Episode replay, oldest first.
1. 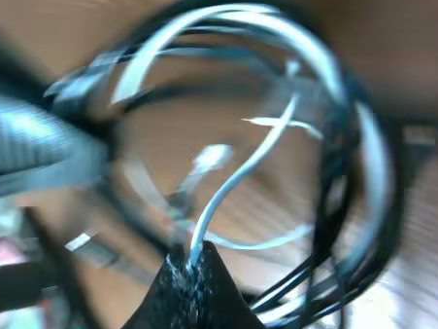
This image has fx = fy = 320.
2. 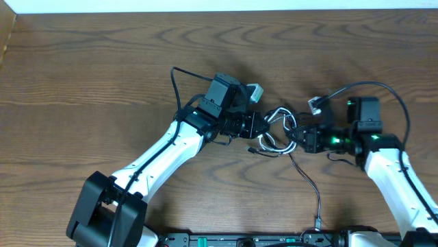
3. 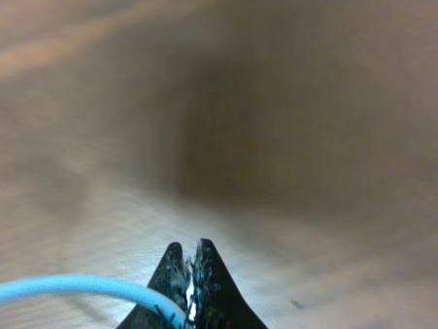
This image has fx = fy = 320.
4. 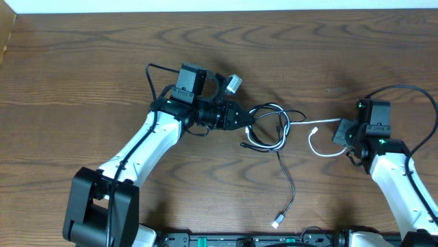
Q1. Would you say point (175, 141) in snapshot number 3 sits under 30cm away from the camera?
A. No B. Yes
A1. B.

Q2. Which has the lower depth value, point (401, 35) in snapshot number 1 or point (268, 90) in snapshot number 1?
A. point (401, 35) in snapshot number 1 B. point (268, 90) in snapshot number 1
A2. A.

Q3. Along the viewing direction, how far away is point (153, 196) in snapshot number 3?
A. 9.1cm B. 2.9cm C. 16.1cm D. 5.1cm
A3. C.

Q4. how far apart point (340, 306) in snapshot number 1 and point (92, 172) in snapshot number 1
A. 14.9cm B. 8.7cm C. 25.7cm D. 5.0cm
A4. A.

